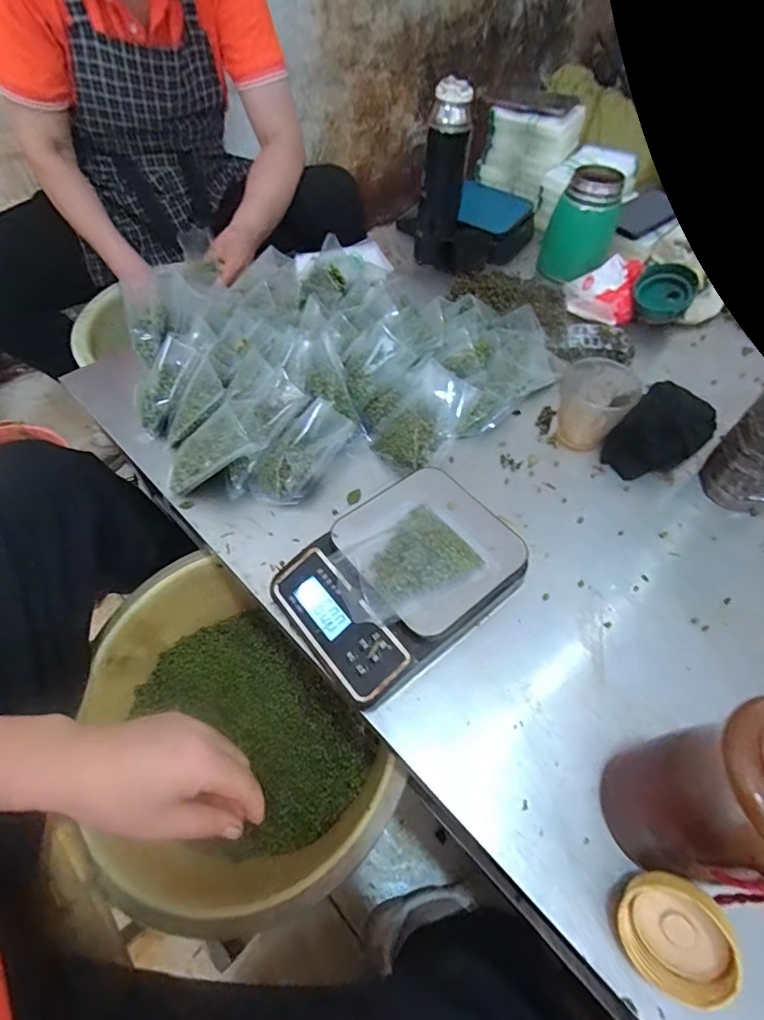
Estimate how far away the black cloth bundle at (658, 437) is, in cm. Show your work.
Edge pixels: (696, 395), (621, 480)
Physical size: about 13.7 cm
Size in pixels = sqrt((696 - 621)^2 + (480 - 395)^2) = 113 px
Focal length: about 480 px
Distance from the camera = focal length * physical size / size in pixels = 480 * 13.7 / 113 = 58.2 cm
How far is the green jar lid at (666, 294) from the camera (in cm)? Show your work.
Edge pixels: (633, 292), (698, 292)
Physical size: about 10.4 cm
Size in pixels = 698 - 633 = 65 px
Distance from the camera = focal length * physical size / size in pixels = 480 * 10.4 / 65 = 76.8 cm
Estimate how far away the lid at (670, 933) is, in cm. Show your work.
Edge pixels: (677, 876), (678, 1002)
Physical size: about 8.2 cm
Size in pixels = sqrt((678 - 677)^2 + (1002 - 876)^2) = 126 px
Distance from the camera = focal length * physical size / size in pixels = 480 * 8.2 / 126 = 31.2 cm
